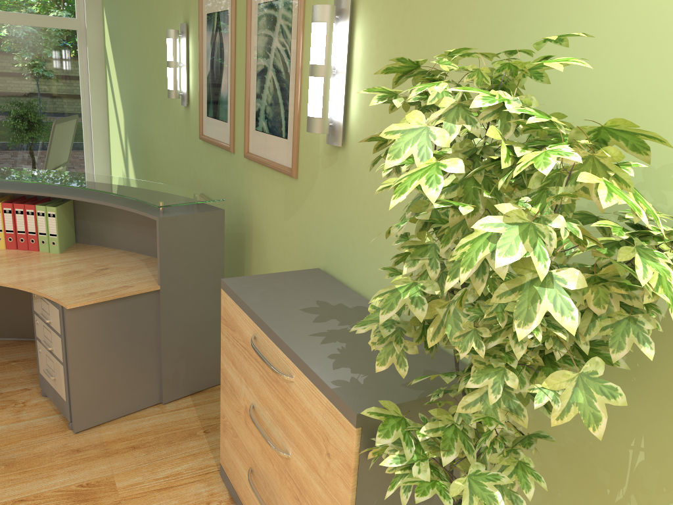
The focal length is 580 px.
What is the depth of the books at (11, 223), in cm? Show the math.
Opposite edges: (15, 197), (6, 249)
Physical span ~ 31.8 cm
Apparent span = sqrt((15 - 6)**2 + (249 - 197)**2) = 53 px
Distance = focal length * physical span / apparent span = 580 * 31.8 / 53 = 348.0 cm
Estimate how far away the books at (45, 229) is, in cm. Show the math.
Opposite edges: (53, 199), (40, 251)
Physical span ~ 32.6 cm
Apparent span = sqrt((53 - 40)**2 + (251 - 199)**2) = 54 px
Distance = focal length * physical span / apparent span = 580 * 32.6 / 54 = 350.1 cm
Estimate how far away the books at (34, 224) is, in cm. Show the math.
Opposite edges: (41, 198), (30, 251)
Physical span ~ 32.5 cm
Apparent span = sqrt((41 - 30)**2 + (251 - 198)**2) = 54 px
Distance = focal length * physical span / apparent span = 580 * 32.5 / 54 = 349.1 cm
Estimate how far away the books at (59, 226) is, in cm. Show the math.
Opposite edges: (59, 200), (63, 252)
Physical span ~ 31.4 cm
Apparent span = sqrt((63 - 59)**2 + (252 - 200)**2) = 52 px
Distance = focal length * physical span / apparent span = 580 * 31.4 / 52 = 350.2 cm
